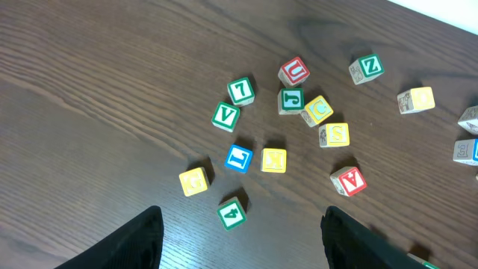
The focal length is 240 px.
<question>After rotating the image a quarter turn to the right, would the pale-yellow-topped cube at (195, 183) sit above or below the pale yellow cube at (334, 137)?
(A) above
(B) below</question>
<answer>(A) above</answer>
<question>Would light from a torch held at the pale-yellow-topped cube at (195, 183) have to travel left or right across the picture to reach the pale yellow cube at (334, 137)?
(A) left
(B) right</question>
<answer>(B) right</answer>
